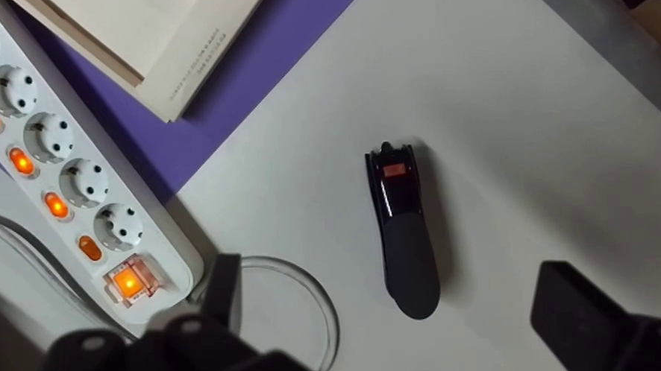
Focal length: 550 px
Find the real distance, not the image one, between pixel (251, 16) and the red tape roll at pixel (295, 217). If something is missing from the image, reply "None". None
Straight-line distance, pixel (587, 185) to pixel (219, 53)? 29.7 centimetres.
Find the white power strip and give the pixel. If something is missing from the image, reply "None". (44, 139)
